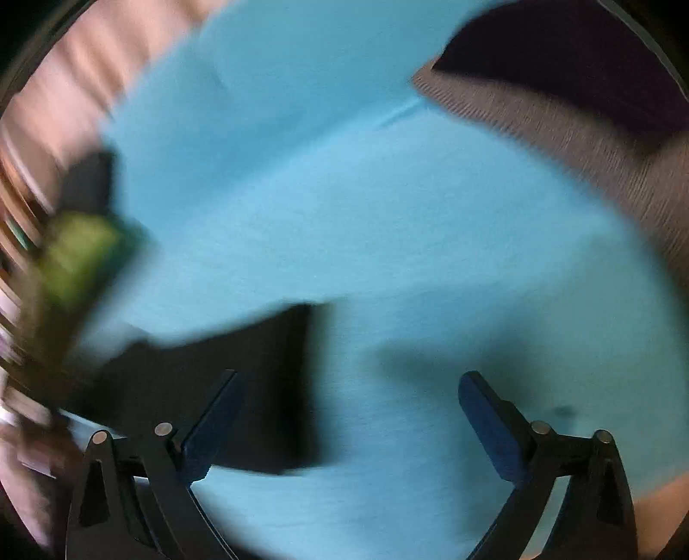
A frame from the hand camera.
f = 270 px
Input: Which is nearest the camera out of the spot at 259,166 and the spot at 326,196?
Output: Going with the spot at 326,196.
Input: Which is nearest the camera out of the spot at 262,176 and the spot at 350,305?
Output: Going with the spot at 350,305.
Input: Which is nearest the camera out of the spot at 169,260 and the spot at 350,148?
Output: Going with the spot at 350,148.
